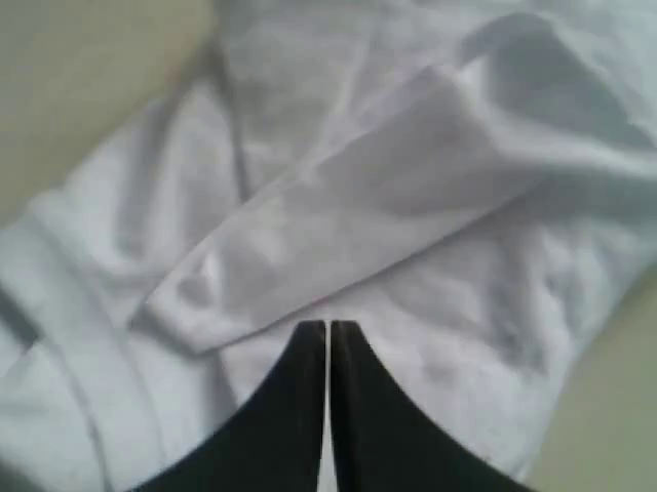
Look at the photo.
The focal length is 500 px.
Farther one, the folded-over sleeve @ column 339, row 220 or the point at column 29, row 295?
The folded-over sleeve @ column 339, row 220 is deeper.
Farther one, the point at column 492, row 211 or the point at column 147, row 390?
The point at column 492, row 211 is deeper.
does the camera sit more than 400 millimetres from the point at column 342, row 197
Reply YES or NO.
NO
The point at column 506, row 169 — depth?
It's about 201 millimetres away.
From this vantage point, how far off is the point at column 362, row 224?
Somewhere near 200 millimetres.
